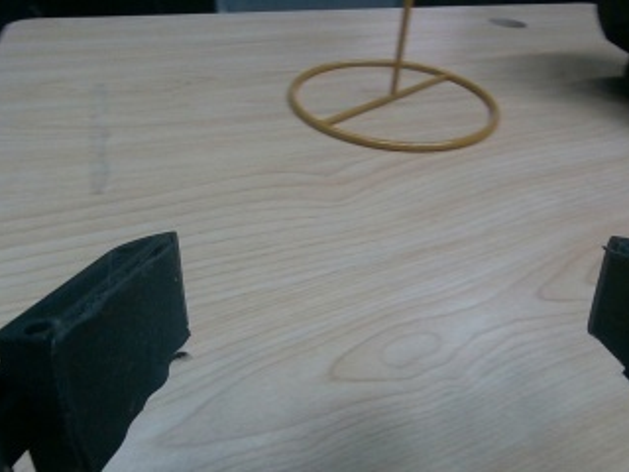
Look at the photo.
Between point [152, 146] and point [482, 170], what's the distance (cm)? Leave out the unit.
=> 20.2
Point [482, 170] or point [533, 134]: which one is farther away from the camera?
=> point [533, 134]
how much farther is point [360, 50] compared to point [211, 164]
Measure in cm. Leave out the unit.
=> 16.7
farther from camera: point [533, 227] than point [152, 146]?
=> Nope.
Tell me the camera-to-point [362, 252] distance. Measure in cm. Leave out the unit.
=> 19.7
